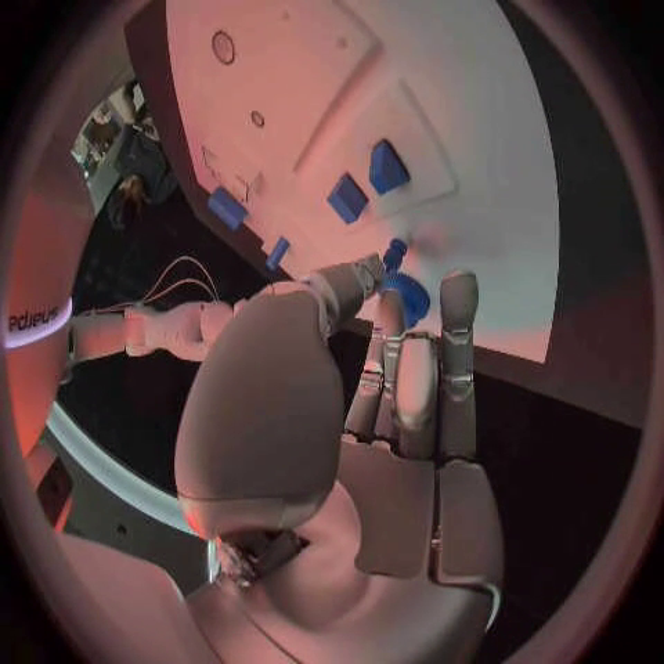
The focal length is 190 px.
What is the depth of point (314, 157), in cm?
11.2
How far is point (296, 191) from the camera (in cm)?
15.7
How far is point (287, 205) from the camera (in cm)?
18.6
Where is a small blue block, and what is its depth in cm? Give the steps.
Pixel: (346, 199)
Opposite edges: (336, 184), (359, 214)
Span in pixels = sqrt((359 - 336)^2 + (214 - 184)^2) = 38 px
Real span: about 2.2 cm
Depth = focal length * real span / span in pixels = 190 * 2.2 / 38 = 11.0 cm
